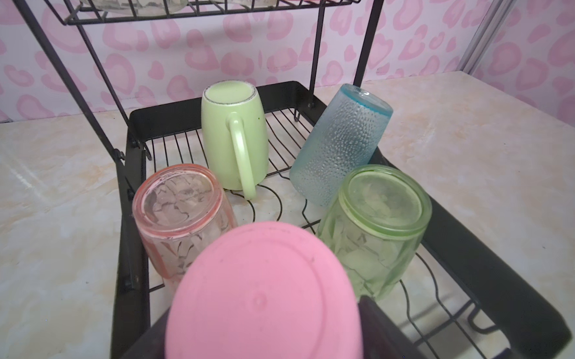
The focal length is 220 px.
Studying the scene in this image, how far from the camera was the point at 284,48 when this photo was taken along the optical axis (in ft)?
1.667

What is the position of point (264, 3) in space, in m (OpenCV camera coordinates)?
(-0.021, -0.144, 0.193)

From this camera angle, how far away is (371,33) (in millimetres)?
233

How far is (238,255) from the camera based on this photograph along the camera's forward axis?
74mm

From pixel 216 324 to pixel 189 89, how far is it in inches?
21.20

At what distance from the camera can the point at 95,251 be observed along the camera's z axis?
0.237 m

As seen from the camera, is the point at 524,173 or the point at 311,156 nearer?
the point at 311,156

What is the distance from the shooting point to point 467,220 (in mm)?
302

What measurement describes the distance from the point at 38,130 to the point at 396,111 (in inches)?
28.04

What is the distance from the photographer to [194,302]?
6.5cm

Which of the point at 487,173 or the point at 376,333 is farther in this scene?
the point at 487,173

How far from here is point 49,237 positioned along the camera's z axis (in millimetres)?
244

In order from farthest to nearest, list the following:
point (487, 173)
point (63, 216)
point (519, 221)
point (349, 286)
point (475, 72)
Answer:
point (475, 72) > point (487, 173) > point (519, 221) > point (63, 216) > point (349, 286)

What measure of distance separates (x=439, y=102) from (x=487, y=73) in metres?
0.270

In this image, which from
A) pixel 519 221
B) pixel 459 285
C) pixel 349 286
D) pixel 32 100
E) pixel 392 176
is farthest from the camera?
pixel 32 100

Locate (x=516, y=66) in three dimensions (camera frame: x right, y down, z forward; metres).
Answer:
(0.565, -0.263, 0.594)

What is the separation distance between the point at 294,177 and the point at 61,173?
361 mm

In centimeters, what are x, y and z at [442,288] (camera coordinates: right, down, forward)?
(16.0, 10.7, 23.9)

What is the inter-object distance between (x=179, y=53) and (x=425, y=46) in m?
0.618

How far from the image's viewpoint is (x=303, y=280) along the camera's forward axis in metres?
0.069

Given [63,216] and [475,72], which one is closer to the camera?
[63,216]

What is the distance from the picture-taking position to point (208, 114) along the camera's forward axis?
0.223 m

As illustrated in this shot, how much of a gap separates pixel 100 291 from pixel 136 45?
426 millimetres
